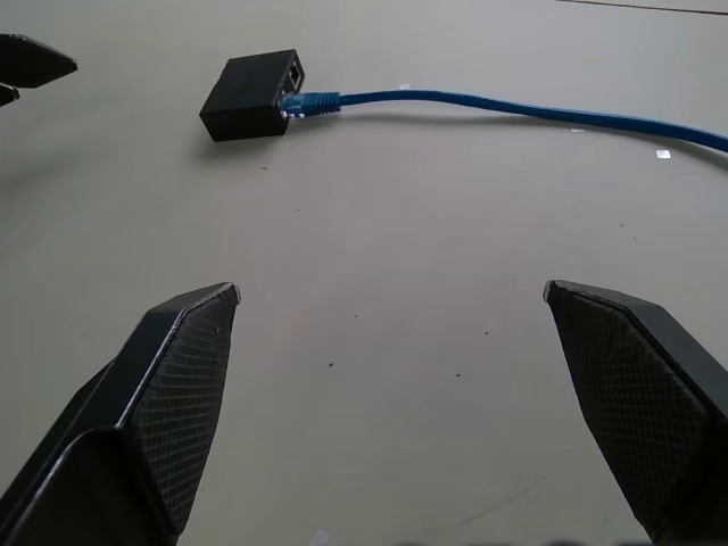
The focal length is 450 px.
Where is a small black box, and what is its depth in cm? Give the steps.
Location: (241, 108)
Edges: (208, 100), (299, 90)
Size in the image = sqrt((299 - 208)^2 + (100 - 90)^2) = 92 px
Actual size: about 5.1 cm
Depth = focal length * actual size / size in the image = 450 * 5.1 / 92 = 24.9 cm
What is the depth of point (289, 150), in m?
0.227
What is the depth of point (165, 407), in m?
0.065
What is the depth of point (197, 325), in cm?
7.8
